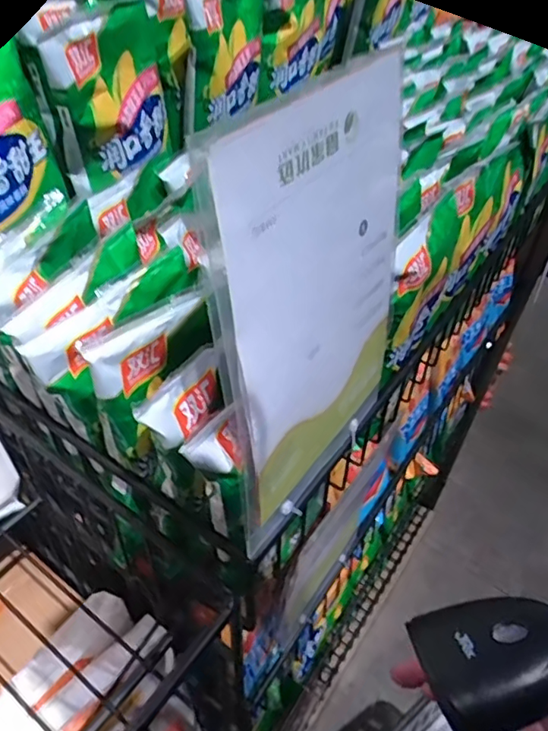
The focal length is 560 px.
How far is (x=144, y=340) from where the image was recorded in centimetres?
29.4

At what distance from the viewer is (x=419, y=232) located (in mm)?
372

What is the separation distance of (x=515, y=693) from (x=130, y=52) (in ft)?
1.483

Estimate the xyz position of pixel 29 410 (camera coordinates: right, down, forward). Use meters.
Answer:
(-0.167, 0.031, 0.386)

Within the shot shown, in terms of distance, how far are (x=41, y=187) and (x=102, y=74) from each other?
0.087 meters

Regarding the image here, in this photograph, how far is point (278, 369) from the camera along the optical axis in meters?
0.259

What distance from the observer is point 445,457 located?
1.251 meters

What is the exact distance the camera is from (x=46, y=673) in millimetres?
386

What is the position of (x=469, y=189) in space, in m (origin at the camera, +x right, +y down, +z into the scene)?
(0.150, -0.134, 0.432)

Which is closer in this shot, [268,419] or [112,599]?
[268,419]

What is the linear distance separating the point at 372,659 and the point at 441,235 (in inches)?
47.92

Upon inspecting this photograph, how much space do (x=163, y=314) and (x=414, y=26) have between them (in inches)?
24.32

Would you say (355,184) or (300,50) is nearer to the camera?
(355,184)

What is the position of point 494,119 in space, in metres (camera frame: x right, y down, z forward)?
(0.196, -0.218, 0.501)

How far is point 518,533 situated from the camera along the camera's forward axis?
1627 millimetres

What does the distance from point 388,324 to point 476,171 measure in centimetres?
16.0

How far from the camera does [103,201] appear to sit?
414 mm

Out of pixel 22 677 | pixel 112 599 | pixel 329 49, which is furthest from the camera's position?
pixel 329 49

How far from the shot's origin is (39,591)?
539 mm

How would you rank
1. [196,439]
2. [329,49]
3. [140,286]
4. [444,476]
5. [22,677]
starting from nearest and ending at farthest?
[196,439]
[140,286]
[22,677]
[329,49]
[444,476]

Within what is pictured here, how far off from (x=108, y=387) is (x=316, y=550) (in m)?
0.414

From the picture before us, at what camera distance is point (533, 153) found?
54.7 cm

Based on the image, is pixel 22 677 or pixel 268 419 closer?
pixel 268 419
